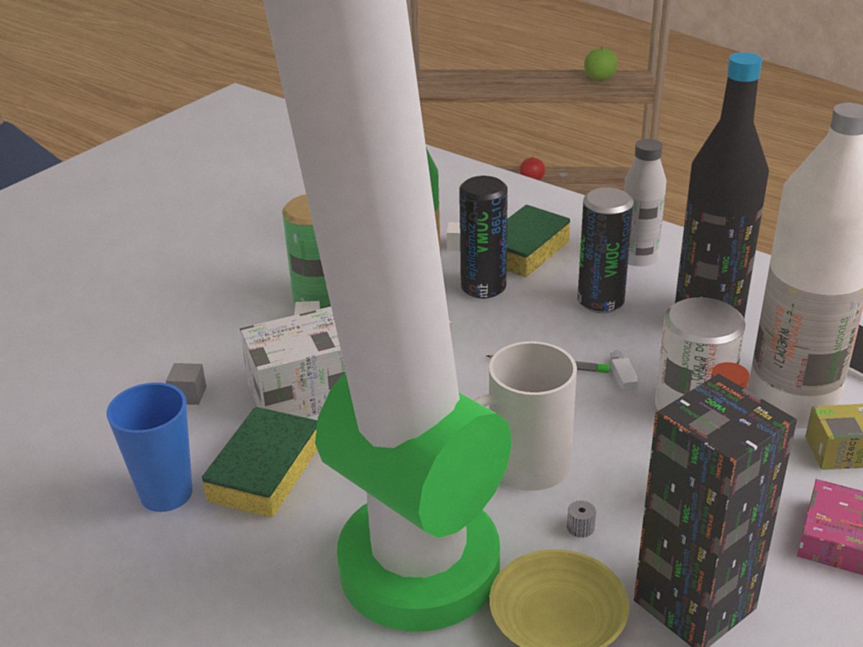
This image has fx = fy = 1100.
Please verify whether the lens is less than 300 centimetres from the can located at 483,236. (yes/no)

yes

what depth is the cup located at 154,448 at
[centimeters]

94.2

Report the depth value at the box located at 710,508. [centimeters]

77.4

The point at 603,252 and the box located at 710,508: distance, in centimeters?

45.6

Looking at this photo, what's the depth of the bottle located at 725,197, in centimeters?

108.7

